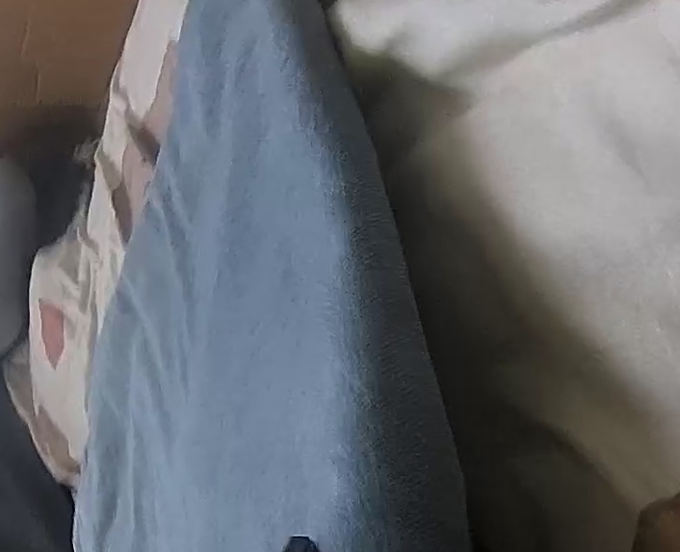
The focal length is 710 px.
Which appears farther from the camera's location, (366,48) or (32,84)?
(32,84)

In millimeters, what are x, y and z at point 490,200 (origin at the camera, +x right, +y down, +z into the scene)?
(32, -17, 153)

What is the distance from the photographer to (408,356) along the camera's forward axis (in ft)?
0.435

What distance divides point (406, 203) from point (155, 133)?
1.100 feet

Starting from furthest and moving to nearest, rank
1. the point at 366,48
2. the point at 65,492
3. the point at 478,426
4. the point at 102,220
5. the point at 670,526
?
the point at 65,492 > the point at 102,220 > the point at 366,48 > the point at 478,426 > the point at 670,526

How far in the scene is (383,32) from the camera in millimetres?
185

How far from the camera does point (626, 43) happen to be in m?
0.113

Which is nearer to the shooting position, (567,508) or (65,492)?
(567,508)

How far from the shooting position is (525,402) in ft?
0.470

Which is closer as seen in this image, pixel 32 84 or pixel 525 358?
pixel 525 358

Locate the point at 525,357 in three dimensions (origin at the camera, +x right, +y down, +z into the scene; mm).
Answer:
(38, 16, 144)

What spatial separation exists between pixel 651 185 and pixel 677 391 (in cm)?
3.5

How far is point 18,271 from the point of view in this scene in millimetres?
793

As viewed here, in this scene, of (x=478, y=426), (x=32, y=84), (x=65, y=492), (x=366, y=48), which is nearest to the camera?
(x=478, y=426)

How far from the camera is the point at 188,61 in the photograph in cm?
26.6

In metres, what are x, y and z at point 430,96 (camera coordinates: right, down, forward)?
(0.021, -0.044, 0.172)

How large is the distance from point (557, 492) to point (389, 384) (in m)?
0.042

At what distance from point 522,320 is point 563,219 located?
0.079 ft

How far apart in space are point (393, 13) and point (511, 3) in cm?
5.1

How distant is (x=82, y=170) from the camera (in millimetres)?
799

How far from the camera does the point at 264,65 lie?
0.662 feet

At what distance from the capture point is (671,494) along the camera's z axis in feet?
0.356

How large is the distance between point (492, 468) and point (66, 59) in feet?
2.351
